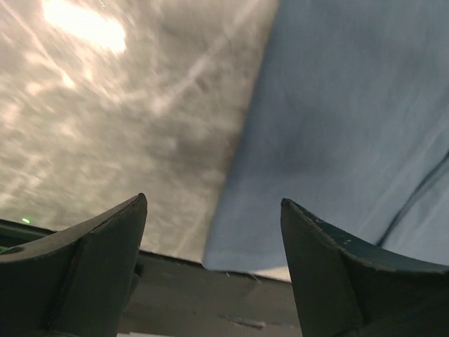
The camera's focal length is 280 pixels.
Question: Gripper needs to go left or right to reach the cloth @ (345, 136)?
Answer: right

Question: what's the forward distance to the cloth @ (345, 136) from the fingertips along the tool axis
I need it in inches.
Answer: 2.0 inches

